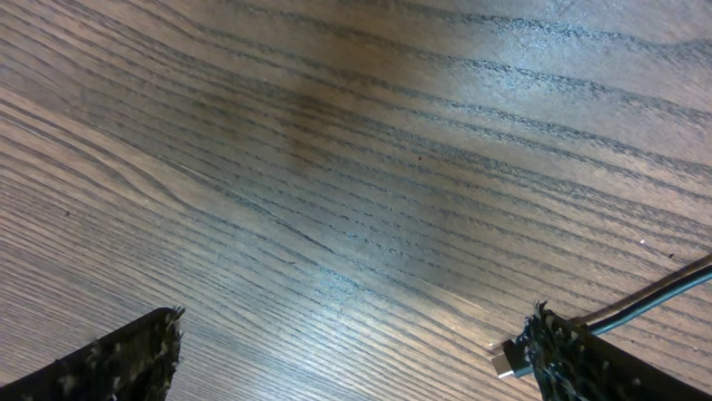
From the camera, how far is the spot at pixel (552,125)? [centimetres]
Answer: 11.8
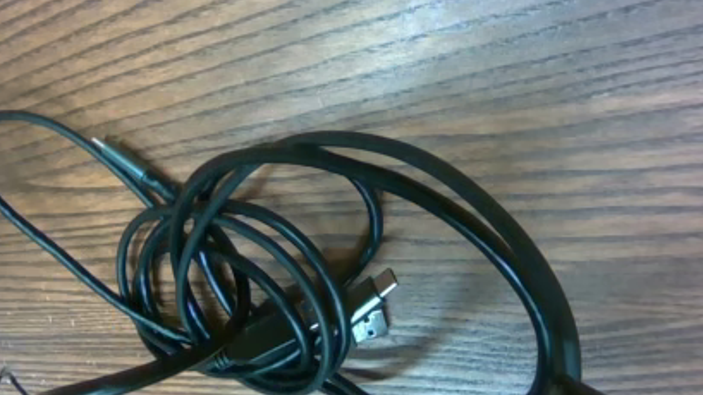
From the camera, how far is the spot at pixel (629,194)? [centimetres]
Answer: 18.8
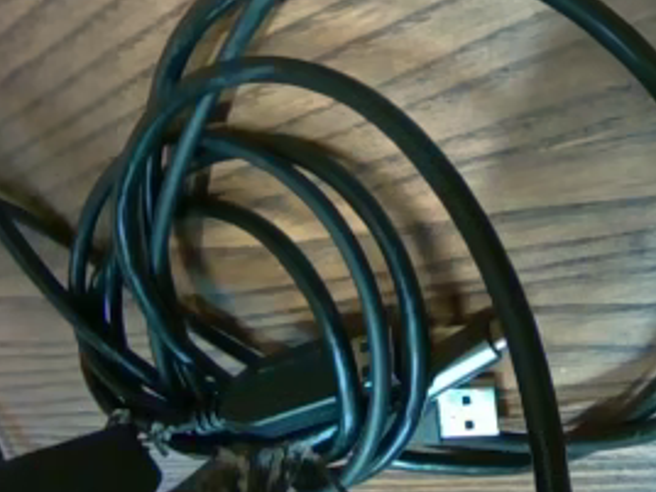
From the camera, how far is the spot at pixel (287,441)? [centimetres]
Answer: 17.4
